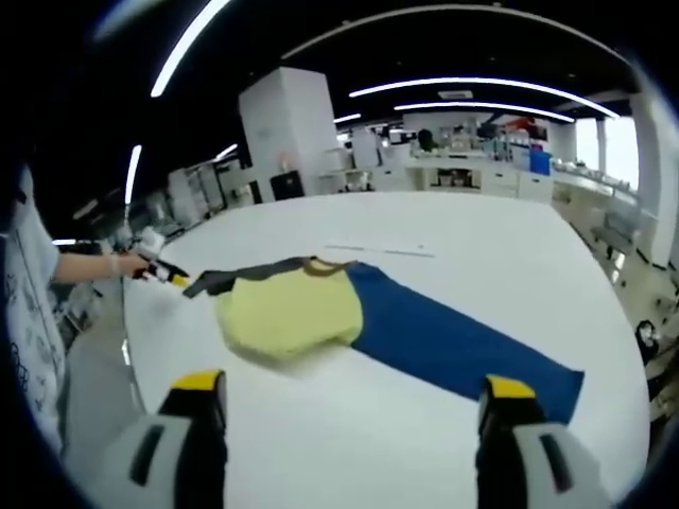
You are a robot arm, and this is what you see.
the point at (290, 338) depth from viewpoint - 28.5 cm
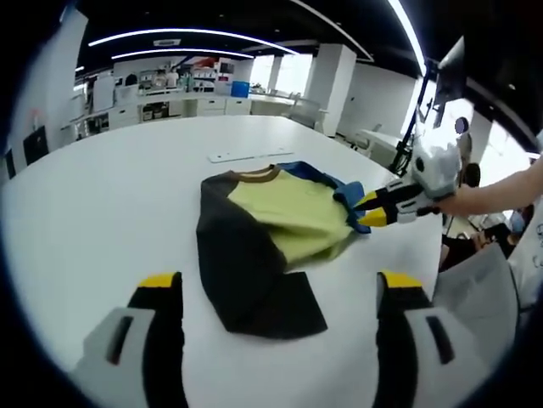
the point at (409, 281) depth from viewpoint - 7.7 cm
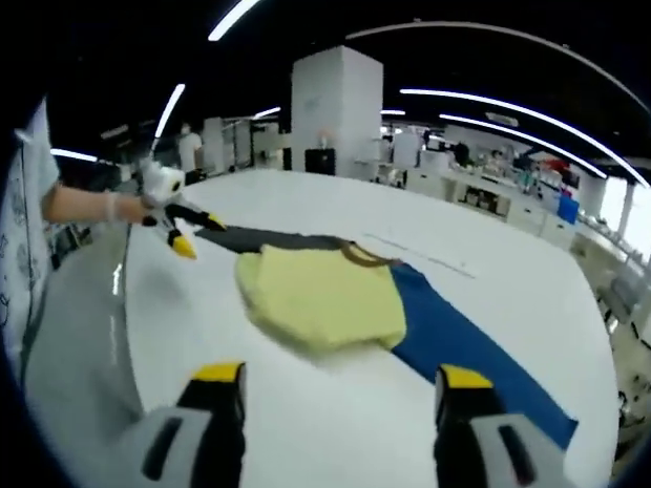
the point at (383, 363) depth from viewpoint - 23.3 cm
